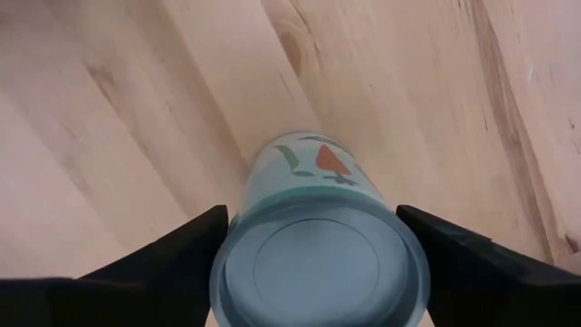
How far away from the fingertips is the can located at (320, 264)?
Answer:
Approximately 2.4 cm.
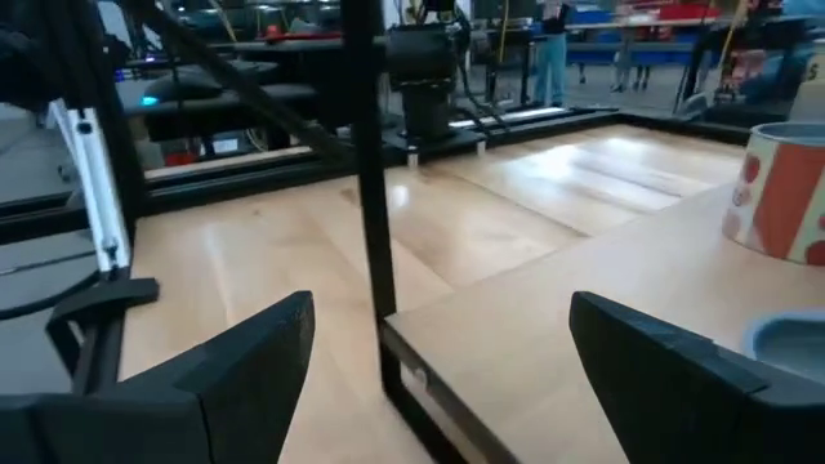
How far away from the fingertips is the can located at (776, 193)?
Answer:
Approximately 19.1 cm.
